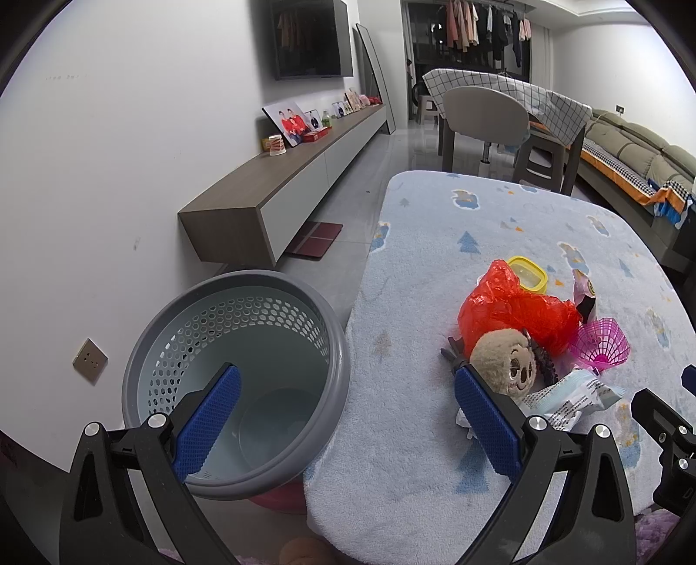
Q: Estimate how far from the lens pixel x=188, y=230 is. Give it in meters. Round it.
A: Approx. 0.74 m
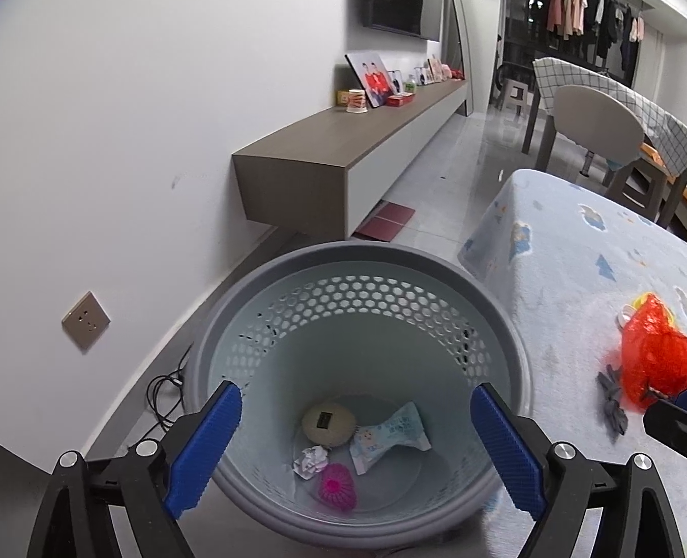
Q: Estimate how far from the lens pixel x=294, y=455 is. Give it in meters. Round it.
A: Approx. 0.38 m
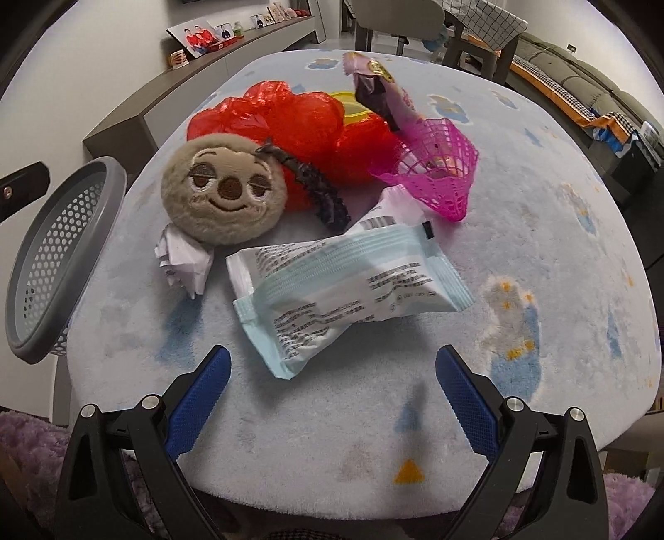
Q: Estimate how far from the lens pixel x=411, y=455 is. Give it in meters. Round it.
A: Approx. 0.10 m
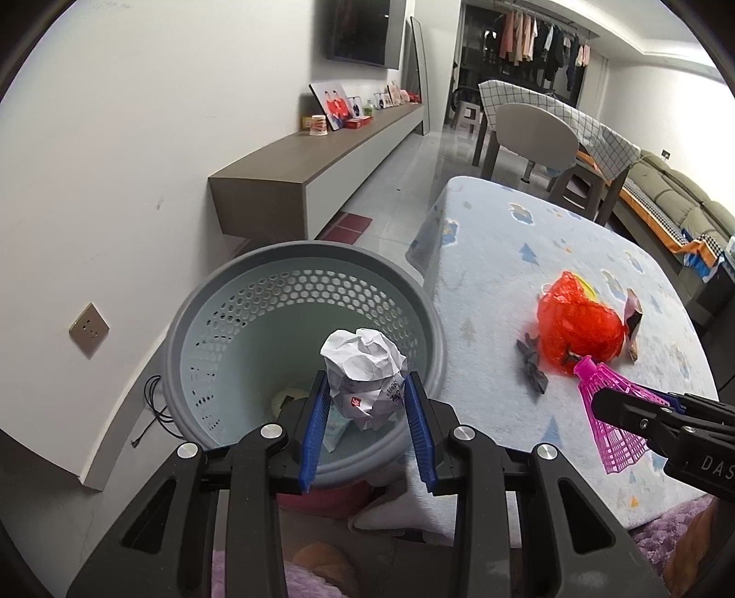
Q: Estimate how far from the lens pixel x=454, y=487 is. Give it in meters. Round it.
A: Approx. 0.06 m
